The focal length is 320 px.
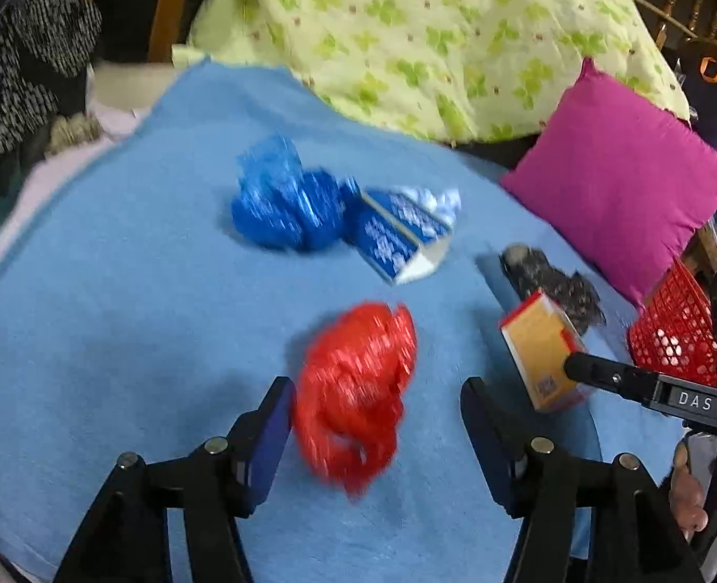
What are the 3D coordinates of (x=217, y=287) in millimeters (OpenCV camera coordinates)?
(-103, -4, 218)

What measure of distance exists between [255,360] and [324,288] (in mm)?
83

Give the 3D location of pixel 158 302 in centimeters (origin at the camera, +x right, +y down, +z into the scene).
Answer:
(-14.1, 0.7, 19.2)

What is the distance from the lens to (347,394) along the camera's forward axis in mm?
153

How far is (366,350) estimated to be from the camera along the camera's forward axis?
0.558 ft

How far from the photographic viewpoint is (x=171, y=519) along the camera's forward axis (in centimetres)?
11.0

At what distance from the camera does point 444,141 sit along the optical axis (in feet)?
2.726

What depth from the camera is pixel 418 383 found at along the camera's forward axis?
0.208 metres

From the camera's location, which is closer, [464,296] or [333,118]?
[464,296]

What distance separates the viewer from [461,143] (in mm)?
840

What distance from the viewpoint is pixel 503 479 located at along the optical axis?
0.224 ft

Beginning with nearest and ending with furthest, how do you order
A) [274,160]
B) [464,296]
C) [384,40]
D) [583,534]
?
[583,534]
[274,160]
[464,296]
[384,40]

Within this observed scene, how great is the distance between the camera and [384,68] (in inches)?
29.64

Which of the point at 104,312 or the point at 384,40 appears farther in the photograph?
the point at 384,40

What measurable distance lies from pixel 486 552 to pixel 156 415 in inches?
8.22

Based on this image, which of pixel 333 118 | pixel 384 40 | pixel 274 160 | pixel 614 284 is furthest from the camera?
pixel 384 40

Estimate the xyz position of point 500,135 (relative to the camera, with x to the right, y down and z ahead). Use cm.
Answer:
(40.9, -46.2, 78.8)

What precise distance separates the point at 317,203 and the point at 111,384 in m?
0.202

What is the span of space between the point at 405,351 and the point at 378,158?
0.383 m

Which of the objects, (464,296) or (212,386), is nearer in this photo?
(212,386)

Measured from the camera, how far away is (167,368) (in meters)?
0.165

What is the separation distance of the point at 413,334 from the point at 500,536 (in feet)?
0.473

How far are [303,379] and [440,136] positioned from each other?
0.868m
